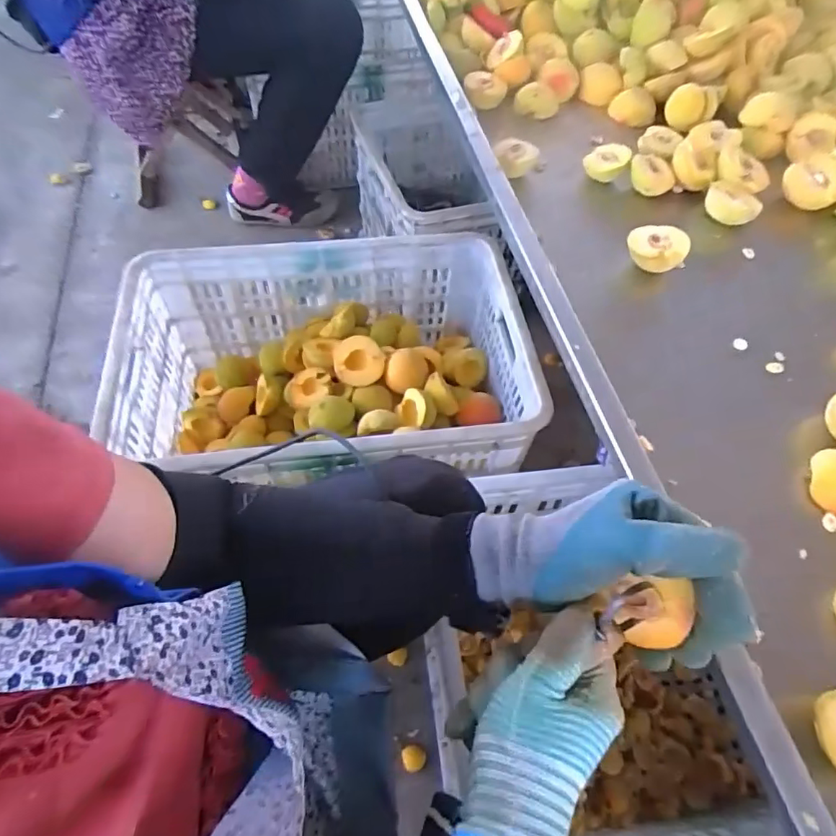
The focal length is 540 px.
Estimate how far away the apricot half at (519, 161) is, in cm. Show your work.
Edge pixels: (494, 154), (540, 154)
Actual size ≈ 5.7 cm
Apparent size = 540 - 494 = 46 px
Depth = focal length * actual size / apparent size = 540 * 5.7 / 46 = 66.9 cm
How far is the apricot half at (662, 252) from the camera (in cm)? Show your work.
Edge pixels: (626, 245), (691, 245)
Actual size ≈ 6.9 cm
Apparent size = 691 - 626 = 65 px
Depth = focal length * actual size / apparent size = 540 * 6.9 / 65 = 57.3 cm
